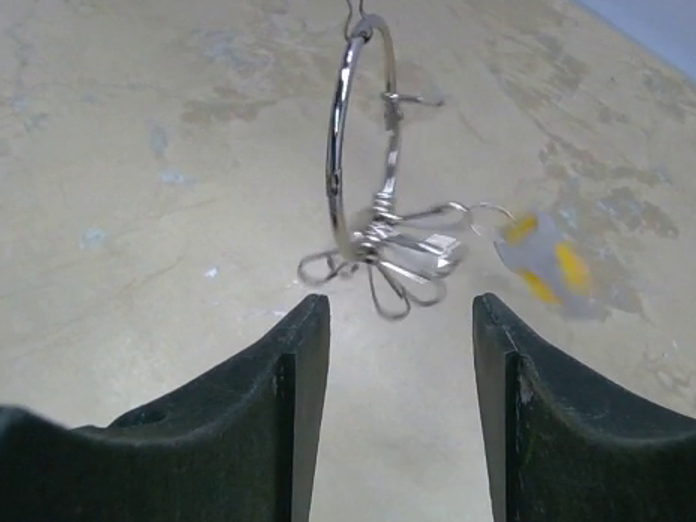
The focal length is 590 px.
**How much distance separates the camera from the point at (284, 290)? A rough figure will do.**
0.39 m

**Give me the depth of the point at (279, 200). A rough figure will do.**
0.43 m

**At what distance from the camera does the point at (102, 312) appear? A rough figure will do.**
0.38 m

**the point at (185, 180) further than 0.6 m from cam
(Y/N)**
N

